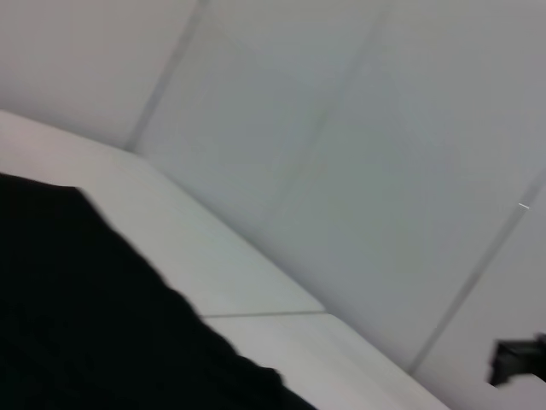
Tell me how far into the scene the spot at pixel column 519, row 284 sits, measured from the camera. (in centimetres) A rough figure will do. around 81 cm
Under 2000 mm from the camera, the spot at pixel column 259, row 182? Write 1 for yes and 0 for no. 1
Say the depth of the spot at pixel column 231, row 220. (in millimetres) around 1060 mm
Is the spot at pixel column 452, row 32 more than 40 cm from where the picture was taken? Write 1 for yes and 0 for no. 1
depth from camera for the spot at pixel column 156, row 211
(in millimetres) around 898 mm
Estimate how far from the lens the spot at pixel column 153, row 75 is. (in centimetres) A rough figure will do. around 111 cm
